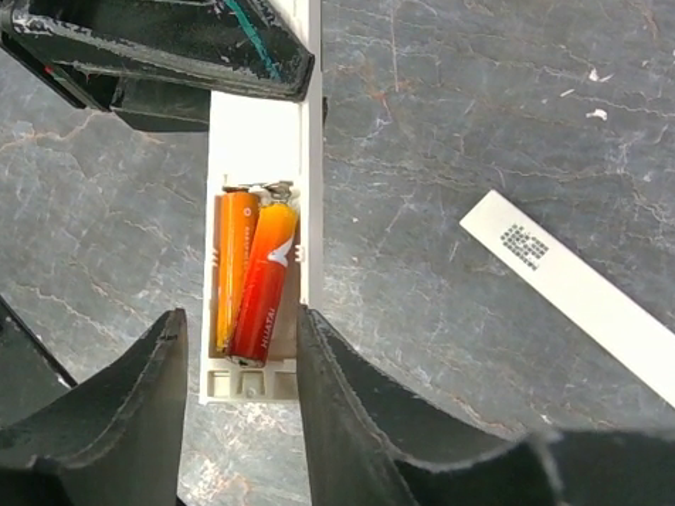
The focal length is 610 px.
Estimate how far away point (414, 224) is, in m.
0.387
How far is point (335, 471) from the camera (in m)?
0.087
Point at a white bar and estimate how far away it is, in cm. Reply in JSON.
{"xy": [653, 352], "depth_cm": 32.0}
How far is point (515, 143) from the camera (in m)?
0.373
